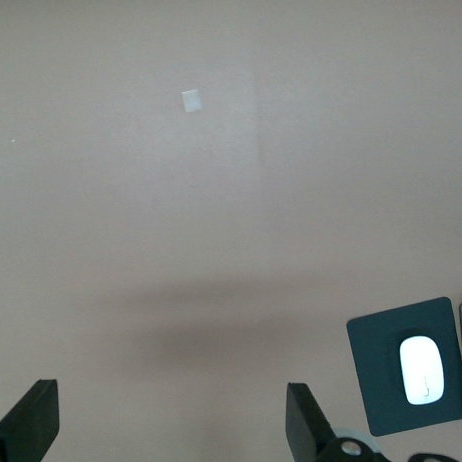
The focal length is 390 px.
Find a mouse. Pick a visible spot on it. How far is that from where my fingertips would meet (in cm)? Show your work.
Where the fingertips would meet: pixel (173, 390), depth: about 16.4 cm
Mouse: pixel (422, 371), depth: about 59.2 cm
Forward = object depth - fingertip depth = 59.2 - 16.4 = 42.8 cm
Right of the fingertips: about 35.6 cm
Down from the fingertips: about 13.4 cm
Distance = sqrt(forward^2 + right^2 + down^2) = sqrt(42.8^2 + 35.6^2 + 13.4^2) = 57.3 cm
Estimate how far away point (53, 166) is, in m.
0.59
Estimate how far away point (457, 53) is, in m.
0.54
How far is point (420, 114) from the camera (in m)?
0.55
